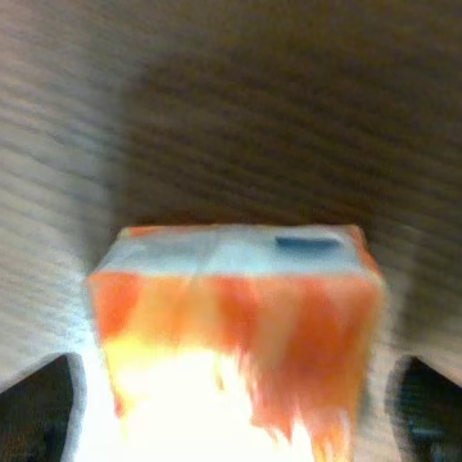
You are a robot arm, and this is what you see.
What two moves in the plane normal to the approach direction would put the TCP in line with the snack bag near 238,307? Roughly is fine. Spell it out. Right zero centimetres, up three centimetres
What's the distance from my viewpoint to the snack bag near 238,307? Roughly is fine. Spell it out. Seven centimetres
